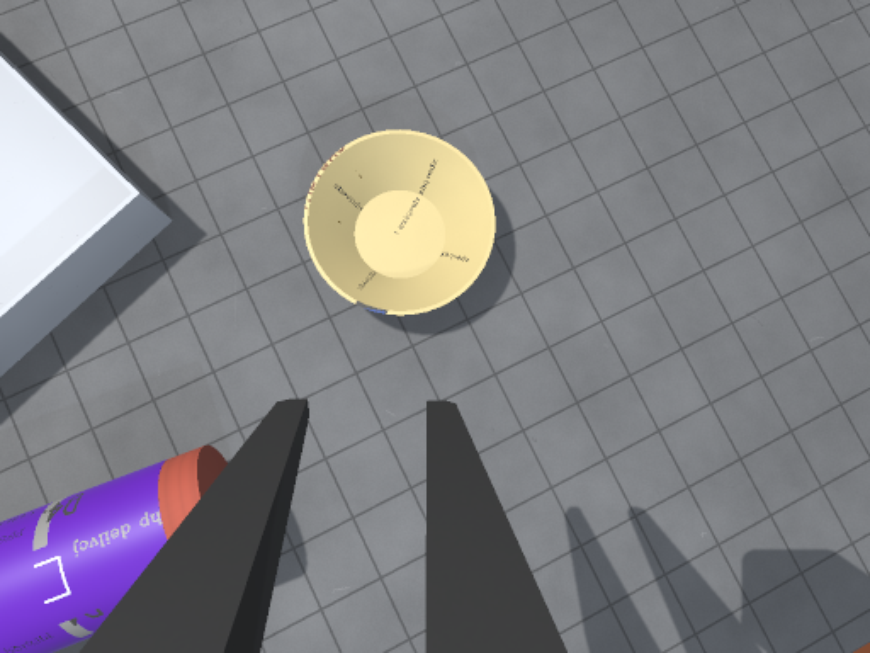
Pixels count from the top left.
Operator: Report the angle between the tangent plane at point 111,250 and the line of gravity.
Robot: 0 degrees.
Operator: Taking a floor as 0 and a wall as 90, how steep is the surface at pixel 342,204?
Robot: 47 degrees.
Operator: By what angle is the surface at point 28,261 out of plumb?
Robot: 90 degrees.
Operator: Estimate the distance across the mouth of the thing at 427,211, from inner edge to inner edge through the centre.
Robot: 8.2 cm.
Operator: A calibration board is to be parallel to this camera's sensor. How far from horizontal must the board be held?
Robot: 8 degrees.
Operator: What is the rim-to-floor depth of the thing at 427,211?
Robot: 2.1 cm.
